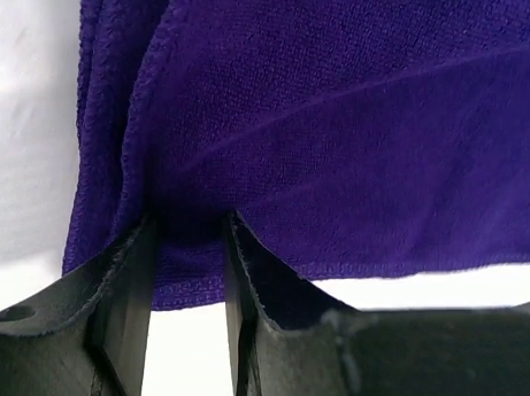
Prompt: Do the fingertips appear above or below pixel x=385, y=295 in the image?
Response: Above.

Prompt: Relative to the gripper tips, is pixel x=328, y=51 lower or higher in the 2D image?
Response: Higher.

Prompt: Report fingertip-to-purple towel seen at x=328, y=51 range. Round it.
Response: 7 centimeters.

